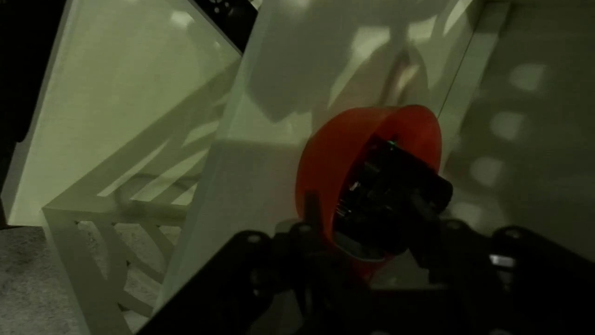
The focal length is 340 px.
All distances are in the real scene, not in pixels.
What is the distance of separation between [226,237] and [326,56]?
0.123 meters

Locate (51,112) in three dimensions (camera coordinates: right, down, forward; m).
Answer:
(-0.276, -0.064, 0.379)

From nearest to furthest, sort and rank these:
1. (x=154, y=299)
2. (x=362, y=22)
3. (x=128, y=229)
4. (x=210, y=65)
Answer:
(x=362, y=22) → (x=154, y=299) → (x=128, y=229) → (x=210, y=65)

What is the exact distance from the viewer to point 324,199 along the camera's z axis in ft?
0.650

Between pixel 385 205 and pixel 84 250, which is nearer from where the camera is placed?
pixel 385 205

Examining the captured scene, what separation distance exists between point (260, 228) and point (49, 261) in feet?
3.214

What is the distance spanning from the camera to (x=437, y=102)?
12.71 inches

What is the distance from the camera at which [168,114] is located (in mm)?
467

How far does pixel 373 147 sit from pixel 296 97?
6.0cm

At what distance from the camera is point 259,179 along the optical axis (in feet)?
0.666

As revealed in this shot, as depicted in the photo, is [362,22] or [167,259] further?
[167,259]

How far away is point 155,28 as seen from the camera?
0.419 m

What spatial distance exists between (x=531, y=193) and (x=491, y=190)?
0.030m

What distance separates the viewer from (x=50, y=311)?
0.967 meters

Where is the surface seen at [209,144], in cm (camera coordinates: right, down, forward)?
(-14.0, -4.0, 52.8)

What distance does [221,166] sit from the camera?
0.595 feet

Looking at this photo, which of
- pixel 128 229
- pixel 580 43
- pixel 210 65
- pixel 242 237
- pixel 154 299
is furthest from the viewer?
pixel 210 65

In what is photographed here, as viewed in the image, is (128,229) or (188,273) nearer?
(188,273)

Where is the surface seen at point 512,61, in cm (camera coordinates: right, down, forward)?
(18.8, -9.6, 30.2)

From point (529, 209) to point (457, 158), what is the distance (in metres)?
0.073

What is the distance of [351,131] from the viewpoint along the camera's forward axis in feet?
0.683

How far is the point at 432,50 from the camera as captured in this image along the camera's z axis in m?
0.283

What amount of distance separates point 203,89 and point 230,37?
0.082 metres
